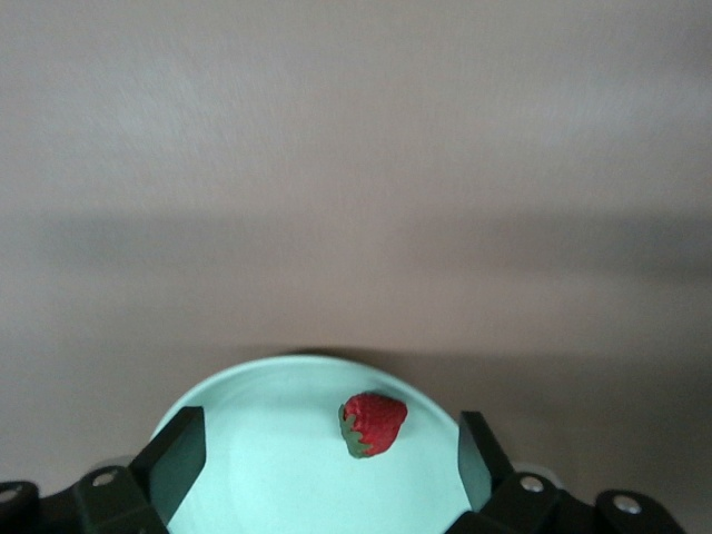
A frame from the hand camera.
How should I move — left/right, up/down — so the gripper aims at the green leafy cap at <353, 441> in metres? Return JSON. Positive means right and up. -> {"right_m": 0.007, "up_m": -0.025}
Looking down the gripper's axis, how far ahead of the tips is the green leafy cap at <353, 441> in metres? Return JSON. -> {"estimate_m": 0.045}
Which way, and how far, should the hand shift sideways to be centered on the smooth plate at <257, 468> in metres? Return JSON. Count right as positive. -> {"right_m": -0.051}
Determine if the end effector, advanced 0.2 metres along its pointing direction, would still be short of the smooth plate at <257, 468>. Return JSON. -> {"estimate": false}
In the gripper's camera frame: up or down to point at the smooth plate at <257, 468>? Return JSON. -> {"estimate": "down"}
